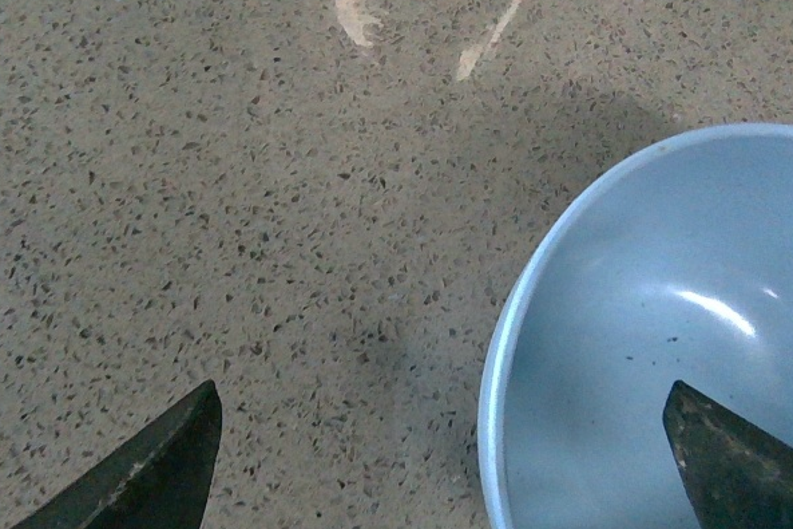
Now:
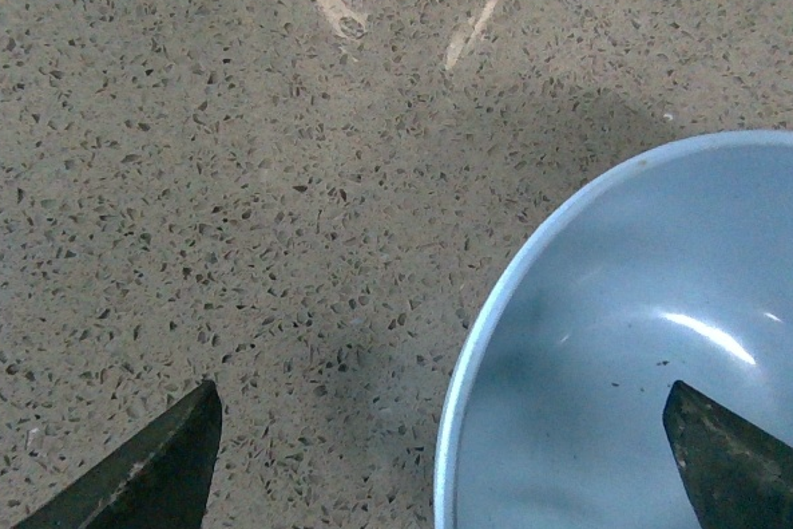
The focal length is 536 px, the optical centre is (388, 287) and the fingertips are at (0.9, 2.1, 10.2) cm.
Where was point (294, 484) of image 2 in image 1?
[339, 442]
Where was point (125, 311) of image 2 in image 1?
[185, 283]
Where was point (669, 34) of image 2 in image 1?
[678, 42]
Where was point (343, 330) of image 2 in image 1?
[382, 304]
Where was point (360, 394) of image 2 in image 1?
[398, 362]
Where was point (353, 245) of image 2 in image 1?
[392, 228]
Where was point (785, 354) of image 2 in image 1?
[785, 329]
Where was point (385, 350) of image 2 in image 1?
[421, 323]
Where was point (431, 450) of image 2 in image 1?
[463, 415]
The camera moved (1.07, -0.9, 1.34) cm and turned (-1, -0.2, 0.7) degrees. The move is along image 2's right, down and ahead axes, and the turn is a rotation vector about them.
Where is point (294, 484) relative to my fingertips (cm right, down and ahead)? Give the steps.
Match in image 1: (339, 442)
Lens distortion: small
Without the rotation = (339, 442) rotated by (1, 0.2, -0.7) degrees = (343, 432)
Parallax in y = 432 - 484 = -52 px
Pixels from centre = 432 - 287 = 145 px
Depth = (focal length · move down - pixels from centre · move ahead) / parallax = (536 · (-0.9) - 145 · 1.34) / (-52) = (-482.4 - 194.3) / (-52) = -676.7 / (-52) = 13.0 cm
Right of the camera = (x - centre x) · depth / focal length = (294 - 388) · 13.0 / 536 = -2.3 cm
Down from the camera = (y - centre y) · depth / focal length = (484 - 287) · 13.0 / 536 = 4.8 cm
Offset = (right, down, depth) - fingertips = (-2.3, 4.8, 13.0) - (0.9, 2.1, 10.2) = (-3.2, 2.7, 2.8) cm
Would the fingertips close on that exact spot? no
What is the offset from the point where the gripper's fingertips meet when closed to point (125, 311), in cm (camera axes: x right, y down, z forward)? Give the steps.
Match in image 1: (185, 283)
Lens distortion: small
Without the rotation = (185, 283) rotated by (1, 0.2, -0.7) degrees = (187, 276)
Parallax in x = 187 - 125 = 62 px
Pixels from centre = 187 - 388 = -201 px
Depth = (focal length · move right - pixels from centre · move ahead) / parallax = (536 · 1.07 - (-201) · 1.34) / 62 = (573.52 - (-269.34)) / 62 = 842.86 / 62 = 13.6 cm
Right of the camera = (x - centre x) · depth / focal length = (125 - 388) · 13.6 / 536 = -6.7 cm
Down from the camera = (y - centre y) · depth / focal length = (311 - 287) · 13.6 / 536 = 0.6 cm
Offset = (right, down, depth) - fingertips = (-6.7, 0.6, 13.6) - (0.9, 2.1, 10.2) = (-7.6, -1.5, 3.4) cm
Would the fingertips close on that exact spot? no
